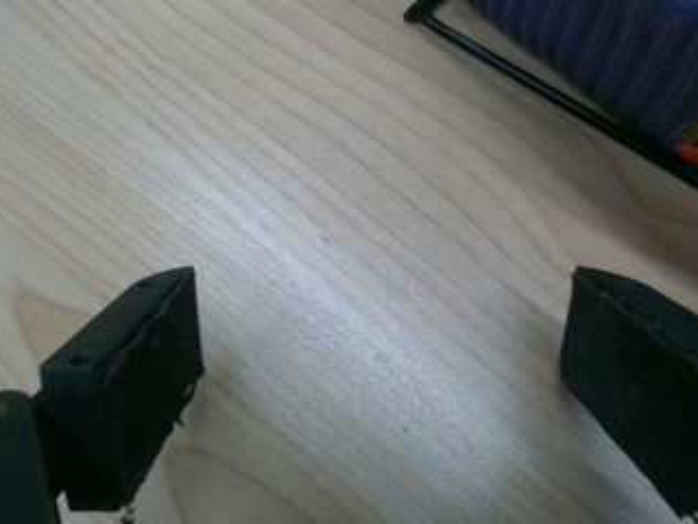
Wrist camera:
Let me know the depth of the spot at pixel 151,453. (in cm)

7.1

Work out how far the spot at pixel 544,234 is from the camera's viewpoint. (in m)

0.119

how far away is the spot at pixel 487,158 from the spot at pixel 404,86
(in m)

0.034

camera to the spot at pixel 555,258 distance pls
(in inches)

4.6

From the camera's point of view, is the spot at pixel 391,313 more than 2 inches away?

Yep

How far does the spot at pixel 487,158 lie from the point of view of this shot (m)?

0.128

